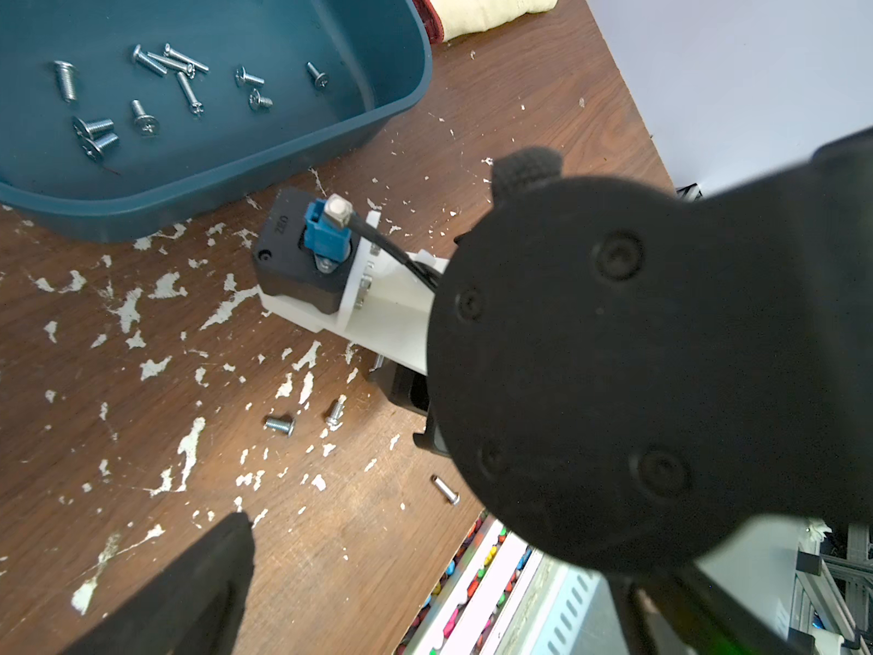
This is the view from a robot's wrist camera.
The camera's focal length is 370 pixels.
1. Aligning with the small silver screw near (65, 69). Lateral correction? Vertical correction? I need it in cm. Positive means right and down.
(-18.1, -11.1)
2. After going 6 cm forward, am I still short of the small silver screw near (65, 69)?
Yes
